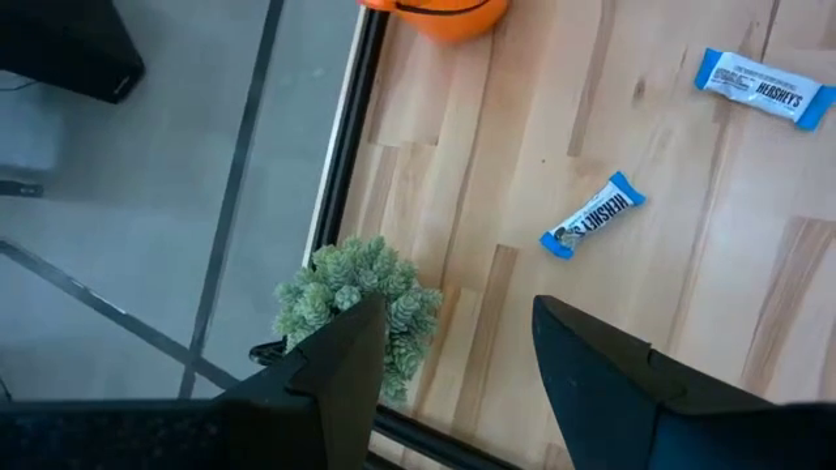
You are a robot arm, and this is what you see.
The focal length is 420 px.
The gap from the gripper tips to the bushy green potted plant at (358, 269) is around 26 centimetres.
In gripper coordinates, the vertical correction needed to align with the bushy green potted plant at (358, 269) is 9 centimetres down.
